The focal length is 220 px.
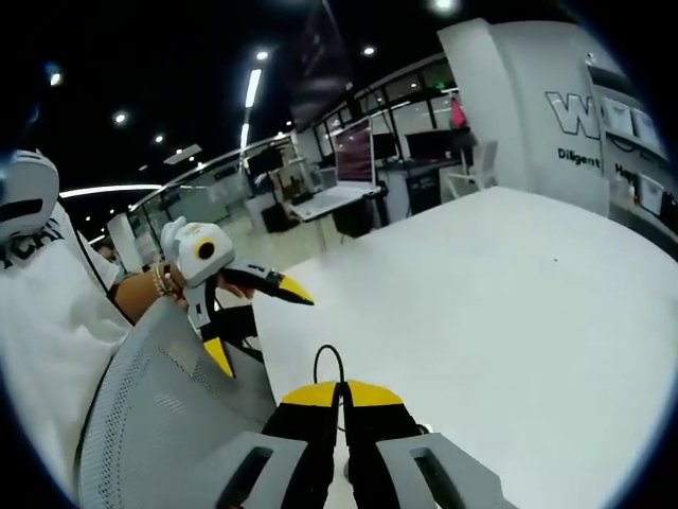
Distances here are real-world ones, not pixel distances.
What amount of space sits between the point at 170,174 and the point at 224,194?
1.575 meters

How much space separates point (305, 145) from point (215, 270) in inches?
213.28

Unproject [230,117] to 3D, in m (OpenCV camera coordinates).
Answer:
(-2.033, -2.756, 3.030)

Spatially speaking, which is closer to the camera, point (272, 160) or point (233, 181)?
point (272, 160)

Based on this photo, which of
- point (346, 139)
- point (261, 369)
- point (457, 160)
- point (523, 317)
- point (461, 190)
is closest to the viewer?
point (523, 317)

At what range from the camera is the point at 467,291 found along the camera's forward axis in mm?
344

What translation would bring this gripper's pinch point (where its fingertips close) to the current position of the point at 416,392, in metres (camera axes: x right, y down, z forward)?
(0.083, 0.083, 0.098)

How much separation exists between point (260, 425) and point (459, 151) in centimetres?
250.2

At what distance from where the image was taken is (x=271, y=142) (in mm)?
4576

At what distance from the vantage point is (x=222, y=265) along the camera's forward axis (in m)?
0.260

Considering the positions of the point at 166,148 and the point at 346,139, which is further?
the point at 166,148

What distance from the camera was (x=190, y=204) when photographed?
4146 millimetres

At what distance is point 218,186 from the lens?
438.7cm

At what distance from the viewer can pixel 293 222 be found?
3.688m

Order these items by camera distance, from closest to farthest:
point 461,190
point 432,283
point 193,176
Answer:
1. point 432,283
2. point 461,190
3. point 193,176

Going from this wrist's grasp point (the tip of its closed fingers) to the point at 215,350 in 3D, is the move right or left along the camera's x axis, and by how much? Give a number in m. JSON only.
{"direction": "left", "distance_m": 0.139}

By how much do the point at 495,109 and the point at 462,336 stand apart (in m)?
2.152

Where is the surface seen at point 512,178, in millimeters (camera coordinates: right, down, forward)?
(1474, -778, 1416)

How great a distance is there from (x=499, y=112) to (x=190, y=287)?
232.7 cm

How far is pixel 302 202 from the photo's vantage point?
0.869m

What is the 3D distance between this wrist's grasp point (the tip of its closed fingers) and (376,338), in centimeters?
19.9

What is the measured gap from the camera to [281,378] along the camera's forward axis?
287mm

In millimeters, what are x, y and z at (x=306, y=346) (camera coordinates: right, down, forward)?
(-55, 121, 333)

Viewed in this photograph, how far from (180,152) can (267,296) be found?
15.404 ft

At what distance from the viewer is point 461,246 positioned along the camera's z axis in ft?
1.544

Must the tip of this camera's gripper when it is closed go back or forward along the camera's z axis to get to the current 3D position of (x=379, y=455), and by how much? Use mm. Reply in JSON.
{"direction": "back", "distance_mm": 80}
